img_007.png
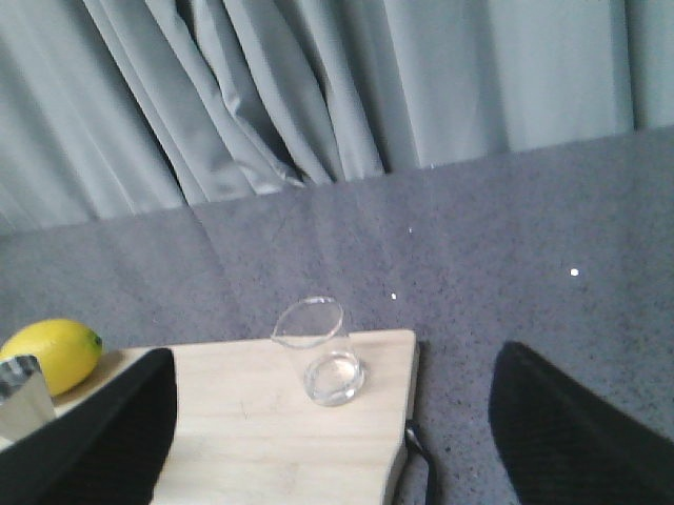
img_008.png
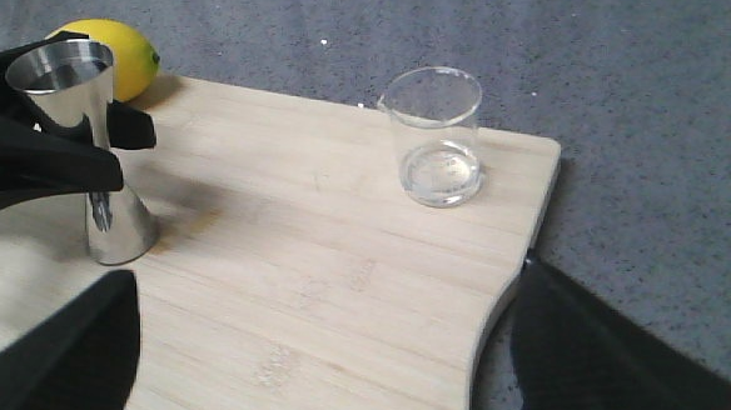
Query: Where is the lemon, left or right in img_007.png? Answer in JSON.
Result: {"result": "left"}
